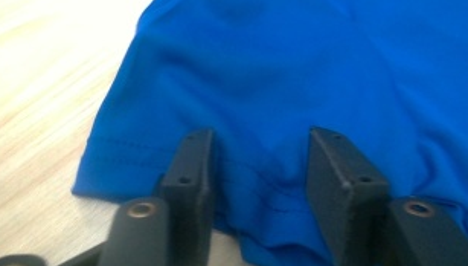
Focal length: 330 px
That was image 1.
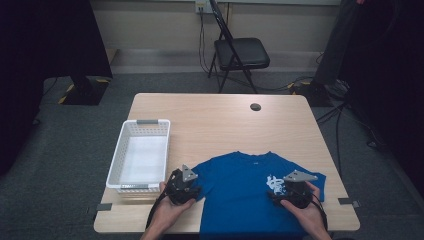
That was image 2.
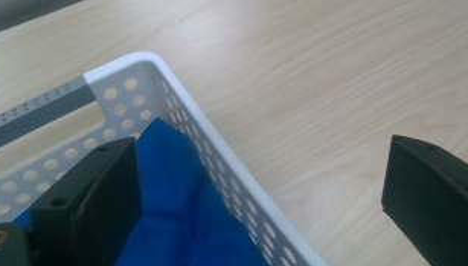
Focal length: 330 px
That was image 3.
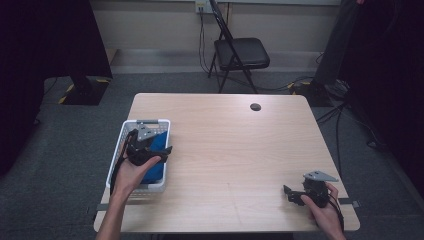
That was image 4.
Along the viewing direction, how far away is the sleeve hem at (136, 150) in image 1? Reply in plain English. About 101 mm from the camera.
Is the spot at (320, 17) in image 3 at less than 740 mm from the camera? Yes
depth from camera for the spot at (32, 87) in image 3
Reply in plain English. Somewhere near 308 mm.
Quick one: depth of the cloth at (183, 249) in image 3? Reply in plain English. That's 189 mm.
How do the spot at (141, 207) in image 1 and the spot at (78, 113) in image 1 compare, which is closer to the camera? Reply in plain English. The spot at (141, 207) in image 1 is closest.
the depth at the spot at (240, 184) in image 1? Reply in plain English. It's roughly 97 mm from the lens.
